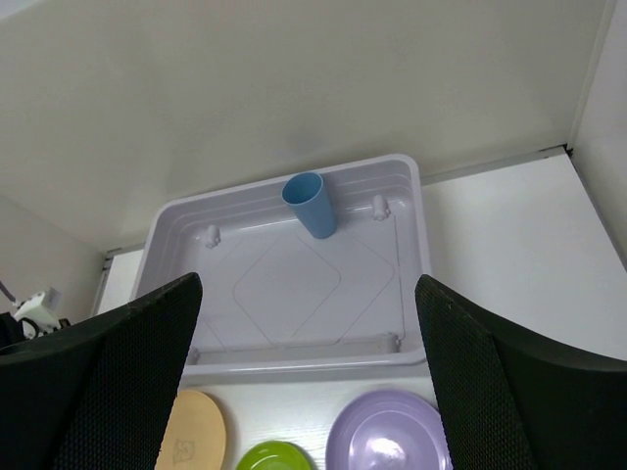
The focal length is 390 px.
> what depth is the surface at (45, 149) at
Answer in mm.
That's 748 mm.
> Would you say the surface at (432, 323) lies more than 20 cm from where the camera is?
Nope
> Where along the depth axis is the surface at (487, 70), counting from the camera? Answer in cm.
62.1 cm, roughly.
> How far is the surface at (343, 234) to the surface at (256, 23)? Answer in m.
Somewhere around 0.427 m.
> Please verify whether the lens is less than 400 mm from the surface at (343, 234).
Nope
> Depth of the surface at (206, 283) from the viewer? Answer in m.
0.870 m, roughly.
